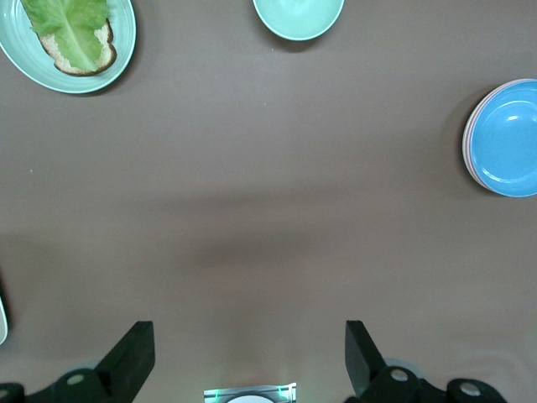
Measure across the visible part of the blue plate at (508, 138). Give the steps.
True span ≈ 18.8 cm
Edges: (499, 86), (499, 194)
Span in the image = 194 - 86 = 108 px
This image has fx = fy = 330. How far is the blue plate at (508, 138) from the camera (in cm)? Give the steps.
Depth = focal length · true span / span in the image = 330 · 18.8 / 108 = 57.4 cm
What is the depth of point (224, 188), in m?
0.572
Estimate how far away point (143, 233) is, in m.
0.582
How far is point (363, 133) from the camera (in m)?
0.567
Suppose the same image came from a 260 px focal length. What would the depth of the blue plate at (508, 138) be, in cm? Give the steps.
Depth = focal length · true span / span in the image = 260 · 18.8 / 108 = 45.3 cm
